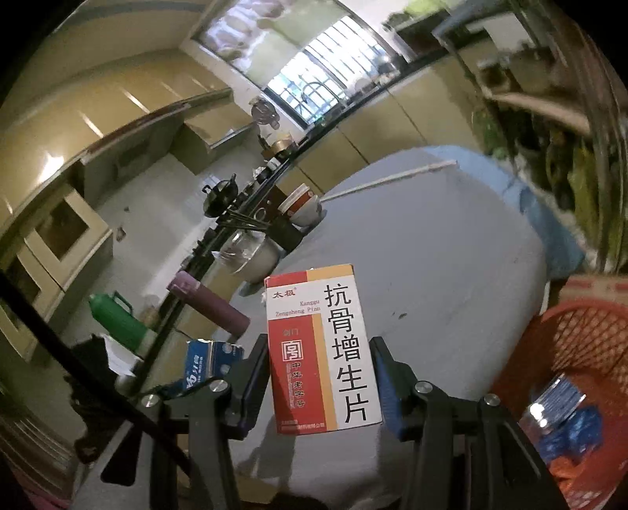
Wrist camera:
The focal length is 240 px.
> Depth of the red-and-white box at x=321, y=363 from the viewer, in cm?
10.1 cm
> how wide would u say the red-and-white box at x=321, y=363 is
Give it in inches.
1.8 in
